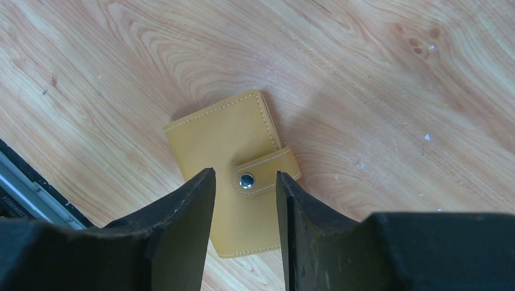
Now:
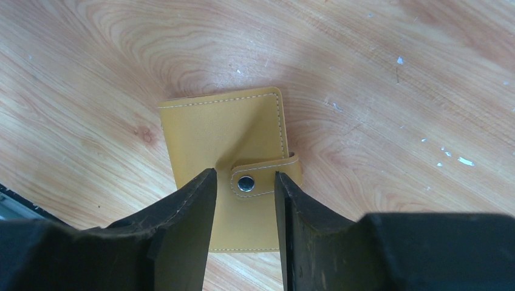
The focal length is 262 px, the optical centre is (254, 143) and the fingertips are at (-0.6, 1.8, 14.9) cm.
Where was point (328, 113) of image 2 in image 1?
[355, 171]
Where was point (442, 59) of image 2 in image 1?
[465, 143]
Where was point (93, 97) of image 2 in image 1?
[146, 119]
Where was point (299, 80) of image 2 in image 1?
[332, 137]
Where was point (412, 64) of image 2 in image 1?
[437, 142]
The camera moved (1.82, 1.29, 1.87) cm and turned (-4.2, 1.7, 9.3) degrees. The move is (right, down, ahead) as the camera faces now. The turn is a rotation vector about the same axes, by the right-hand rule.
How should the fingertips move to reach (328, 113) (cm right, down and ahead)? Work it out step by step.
Same point in image 1: (355, 171)
Lens distortion: small
With the camera's turn undone = (355, 171) rotated by (4.2, -1.7, -9.3) degrees = (348, 136)
Parallax in y = 136 - 113 = 23 px
Pixels from centre = 136 - 143 = -7 px
Depth = (focal length · move down - pixels from centre · move ahead) / parallax = (262 · 1.29 - (-7) · 1.87) / 23 = (337.98 - (-13.09)) / 23 = 351.07 / 23 = 15.3 cm
Right of the camera = (x - centre x) · depth / focal length = (328 - 254) · 15.3 / 262 = 4.3 cm
Down from the camera = (y - centre y) · depth / focal length = (113 - 143) · 15.3 / 262 = -1.8 cm
Offset = (right, down, depth) - fingertips = (4.3, -1.8, 15.3) - (-0.6, 1.8, 14.9) = (4.9, -3.6, 0.4) cm
Is that point where the fingertips would close? no
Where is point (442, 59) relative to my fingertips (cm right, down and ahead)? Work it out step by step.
Same point in image 1: (465, 143)
Lens distortion: small
With the camera's turn undone = (465, 143) rotated by (4.2, -1.7, -9.3) degrees = (450, 91)
Parallax in y = 91 - 59 = 32 px
Pixels from centre = 91 - 143 = -52 px
Depth = (focal length · move down - pixels from centre · move ahead) / parallax = (262 · 1.29 - (-52) · 1.87) / 32 = (337.98 - (-97.24)) / 32 = 435.22 / 32 = 13.6 cm
Right of the camera ≈ 9.9 cm
Down from the camera ≈ -4.5 cm
Offset = (right, down, depth) - fingertips = (9.9, -4.5, 13.6) - (-0.6, 1.8, 14.9) = (10.5, -6.3, -1.3) cm
Is that point where the fingertips would close? no
